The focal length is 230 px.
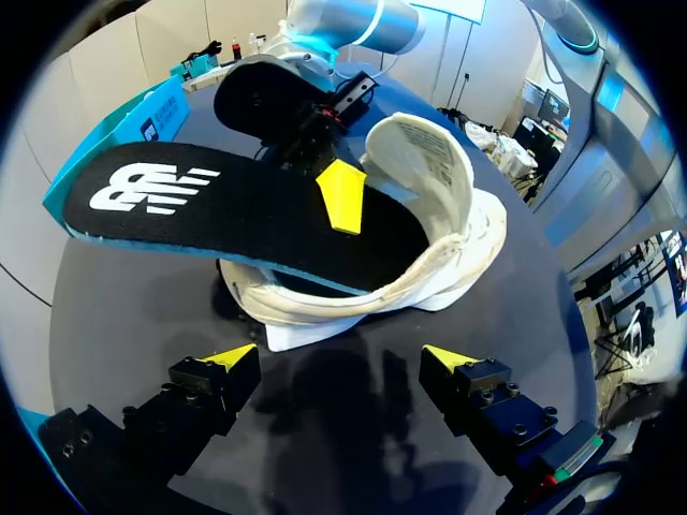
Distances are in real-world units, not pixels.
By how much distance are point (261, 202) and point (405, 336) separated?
16.5 cm

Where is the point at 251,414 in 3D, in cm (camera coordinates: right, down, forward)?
(-7.7, 13.1, 15.2)

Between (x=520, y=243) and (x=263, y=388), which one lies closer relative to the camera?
(x=263, y=388)

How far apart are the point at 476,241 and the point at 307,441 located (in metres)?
0.219

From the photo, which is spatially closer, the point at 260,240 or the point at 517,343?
the point at 260,240

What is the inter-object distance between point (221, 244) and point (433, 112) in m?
0.573

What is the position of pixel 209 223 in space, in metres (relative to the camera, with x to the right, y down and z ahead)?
(-0.050, -0.015, 0.075)

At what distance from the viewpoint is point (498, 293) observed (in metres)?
0.215

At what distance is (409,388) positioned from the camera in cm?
16.9

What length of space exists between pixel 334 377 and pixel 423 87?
2431mm

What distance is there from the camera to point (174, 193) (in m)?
0.069

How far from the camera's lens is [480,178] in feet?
1.024

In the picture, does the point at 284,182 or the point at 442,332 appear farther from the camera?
the point at 442,332

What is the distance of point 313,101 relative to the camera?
14.1 centimetres

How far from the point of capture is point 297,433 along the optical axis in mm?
148

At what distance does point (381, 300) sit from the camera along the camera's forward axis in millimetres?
123

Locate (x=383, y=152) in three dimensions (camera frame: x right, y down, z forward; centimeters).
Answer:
(2.7, -7.1, 13.2)

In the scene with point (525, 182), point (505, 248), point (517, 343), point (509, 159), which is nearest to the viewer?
point (517, 343)

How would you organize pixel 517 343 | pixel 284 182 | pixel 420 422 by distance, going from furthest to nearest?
pixel 517 343, pixel 420 422, pixel 284 182

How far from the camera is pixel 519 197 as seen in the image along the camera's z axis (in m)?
0.302

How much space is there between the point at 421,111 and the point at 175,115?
59.8cm

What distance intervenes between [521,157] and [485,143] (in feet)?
1.239

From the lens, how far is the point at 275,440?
143 millimetres
